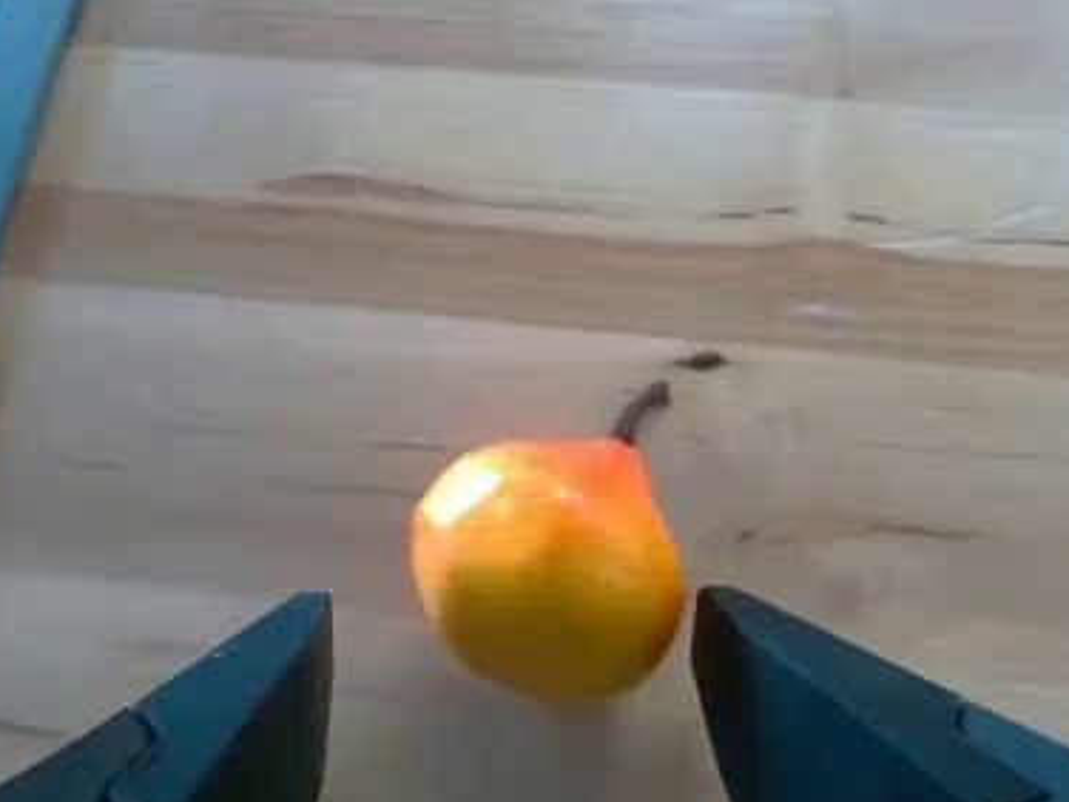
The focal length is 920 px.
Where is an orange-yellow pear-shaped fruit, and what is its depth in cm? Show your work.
Position in the image: (547, 567)
Opposite edges: (416, 575), (680, 567)
Span in pixels = √((680 - 416)² + (575 - 567)²) = 264 px
Actual span ≈ 2.9 cm
Depth = focal length · actual span / span in pixels = 920 · 2.9 / 264 = 10.1 cm
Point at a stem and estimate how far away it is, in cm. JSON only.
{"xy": [655, 396], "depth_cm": 12.5}
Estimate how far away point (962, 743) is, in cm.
6.7
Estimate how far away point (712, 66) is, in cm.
14.2
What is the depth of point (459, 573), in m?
0.097
